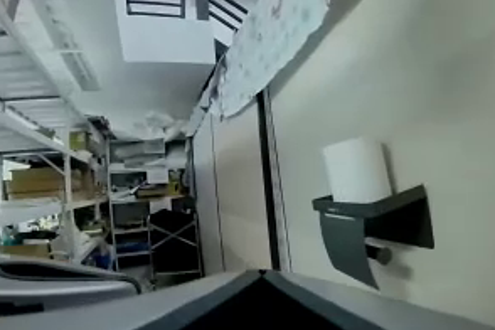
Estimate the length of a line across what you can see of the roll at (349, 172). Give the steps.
Real size: about 9.4 cm
Endpoints: (327, 177), (386, 165)
Size in the image = sqrt((386 - 327)^2 + (177 - 165)^2) = 60 px
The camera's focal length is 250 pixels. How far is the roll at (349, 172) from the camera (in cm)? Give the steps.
Depth = focal length * real size / size in the image = 250 * 9.4 / 60 = 39.2 cm
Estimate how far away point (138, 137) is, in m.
3.142
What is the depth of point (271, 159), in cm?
97.4
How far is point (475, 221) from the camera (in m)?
0.253
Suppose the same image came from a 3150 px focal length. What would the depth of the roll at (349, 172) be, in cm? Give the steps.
Depth = focal length * real size / size in the image = 3150 * 9.4 / 60 = 493.5 cm
